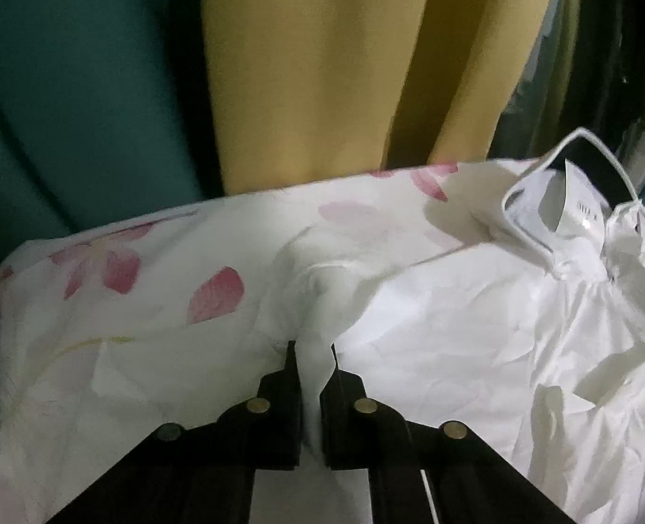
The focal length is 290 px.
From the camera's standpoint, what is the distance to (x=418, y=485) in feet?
0.153

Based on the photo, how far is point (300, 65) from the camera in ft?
0.447

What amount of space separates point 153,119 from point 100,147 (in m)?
0.038

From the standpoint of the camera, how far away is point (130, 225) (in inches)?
6.72

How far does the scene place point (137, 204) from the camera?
0.171 metres

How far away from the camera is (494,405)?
0.109 meters

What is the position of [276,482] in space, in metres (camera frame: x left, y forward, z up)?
(0.017, 0.089, -0.087)

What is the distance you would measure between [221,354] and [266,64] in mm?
154

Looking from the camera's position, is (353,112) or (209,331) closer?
(209,331)

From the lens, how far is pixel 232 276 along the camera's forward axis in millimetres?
157

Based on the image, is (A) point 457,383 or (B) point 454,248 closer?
(A) point 457,383

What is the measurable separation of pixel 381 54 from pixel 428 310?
0.496ft

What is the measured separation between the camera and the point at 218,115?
5.89 inches

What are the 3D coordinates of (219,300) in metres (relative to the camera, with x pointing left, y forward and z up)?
(0.054, 0.146, -0.020)

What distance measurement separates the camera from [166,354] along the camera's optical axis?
121 millimetres

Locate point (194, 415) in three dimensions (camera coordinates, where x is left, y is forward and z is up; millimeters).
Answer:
(55, 104, -67)

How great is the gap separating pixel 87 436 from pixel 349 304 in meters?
0.145

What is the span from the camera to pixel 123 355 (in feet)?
0.379

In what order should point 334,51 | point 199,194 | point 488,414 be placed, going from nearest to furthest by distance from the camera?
point 488,414 → point 334,51 → point 199,194

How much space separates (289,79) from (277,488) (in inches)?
7.96

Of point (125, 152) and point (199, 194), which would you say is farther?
point (199, 194)

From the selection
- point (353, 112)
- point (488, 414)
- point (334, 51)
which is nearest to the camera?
point (488, 414)

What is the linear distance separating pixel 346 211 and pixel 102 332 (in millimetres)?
175
